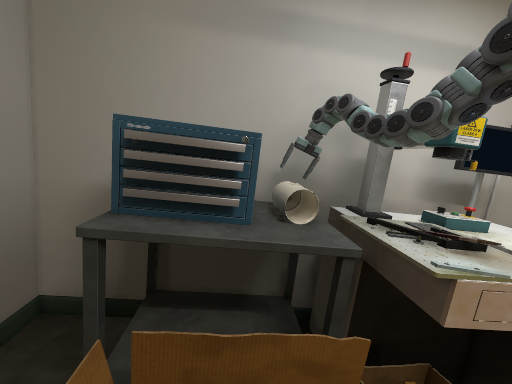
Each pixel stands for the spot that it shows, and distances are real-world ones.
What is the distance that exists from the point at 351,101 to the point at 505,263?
619 millimetres

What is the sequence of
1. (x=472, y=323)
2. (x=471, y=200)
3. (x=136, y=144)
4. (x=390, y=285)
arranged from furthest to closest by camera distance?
(x=471, y=200) → (x=390, y=285) → (x=136, y=144) → (x=472, y=323)

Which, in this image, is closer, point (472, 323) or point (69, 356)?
point (472, 323)

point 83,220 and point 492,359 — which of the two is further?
point 83,220

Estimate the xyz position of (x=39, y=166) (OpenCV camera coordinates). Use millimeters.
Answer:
(-1025, -121, 1078)

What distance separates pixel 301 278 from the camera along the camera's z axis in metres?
1.311

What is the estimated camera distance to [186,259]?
122.7 centimetres

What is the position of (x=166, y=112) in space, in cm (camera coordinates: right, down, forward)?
(-42.7, -38.0, 108.8)

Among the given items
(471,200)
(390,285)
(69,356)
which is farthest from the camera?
(471,200)

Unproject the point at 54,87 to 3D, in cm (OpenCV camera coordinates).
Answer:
(-90.8, -47.1, 102.6)

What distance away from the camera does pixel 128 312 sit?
4.050 feet

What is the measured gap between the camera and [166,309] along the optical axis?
1.054m

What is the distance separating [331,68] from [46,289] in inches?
72.41

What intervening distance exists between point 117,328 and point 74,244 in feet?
1.574

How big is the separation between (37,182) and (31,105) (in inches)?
13.86

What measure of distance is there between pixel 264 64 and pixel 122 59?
0.648 metres

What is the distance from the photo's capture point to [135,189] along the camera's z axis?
26.34 inches

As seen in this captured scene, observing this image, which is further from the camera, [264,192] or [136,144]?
[264,192]

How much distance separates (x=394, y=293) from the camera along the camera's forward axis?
2.804 feet

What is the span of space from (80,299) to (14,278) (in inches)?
11.60

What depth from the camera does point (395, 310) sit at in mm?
868

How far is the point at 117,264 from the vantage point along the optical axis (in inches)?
47.10

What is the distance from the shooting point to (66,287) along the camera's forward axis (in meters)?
1.193
